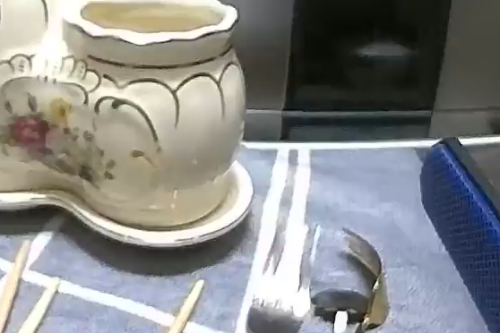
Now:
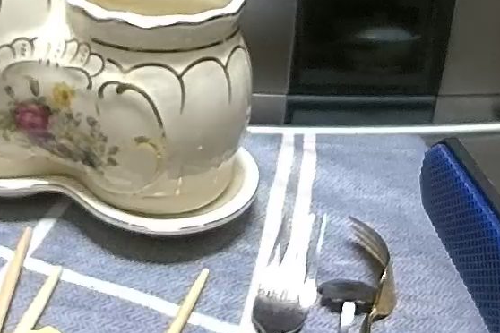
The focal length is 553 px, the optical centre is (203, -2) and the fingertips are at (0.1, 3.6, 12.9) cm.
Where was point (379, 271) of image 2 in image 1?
[371, 281]
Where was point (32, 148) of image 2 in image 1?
[31, 162]
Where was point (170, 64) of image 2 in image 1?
[165, 79]
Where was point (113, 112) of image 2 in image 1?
[109, 127]
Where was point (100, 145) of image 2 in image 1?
[97, 159]
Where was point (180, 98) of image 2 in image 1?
[174, 113]
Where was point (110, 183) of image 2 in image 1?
[107, 196]
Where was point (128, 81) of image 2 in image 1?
[124, 97]
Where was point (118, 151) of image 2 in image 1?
[115, 165]
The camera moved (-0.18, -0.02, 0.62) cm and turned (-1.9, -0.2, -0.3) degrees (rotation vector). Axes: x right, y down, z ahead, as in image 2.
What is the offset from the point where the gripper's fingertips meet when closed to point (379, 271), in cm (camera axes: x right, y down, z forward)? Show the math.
Match in image 1: (371, 281)
Lens distortion: too large to triangulate
Estimated depth ~ 23.1 cm
Right of the camera ~ 8.4 cm
Down from the camera ~ 13.0 cm
Offset = (right, down, depth) - fingertips = (8.4, 13.0, 23.1) - (0.1, 3.6, 12.9) = (8.3, 9.4, 10.2) cm
Would closing now pinch that exact spot? no
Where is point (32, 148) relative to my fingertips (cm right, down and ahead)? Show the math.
Match in image 1: (31, 162)
Lens distortion: too large to triangulate
Estimated depth ~ 25.4 cm
Right of the camera ~ -8.3 cm
Down from the camera ~ 7.3 cm
Offset = (right, down, depth) - fingertips = (-8.3, 7.3, 25.4) - (0.1, 3.6, 12.9) = (-8.4, 3.7, 12.5) cm
Would closing now pinch that exact spot? no
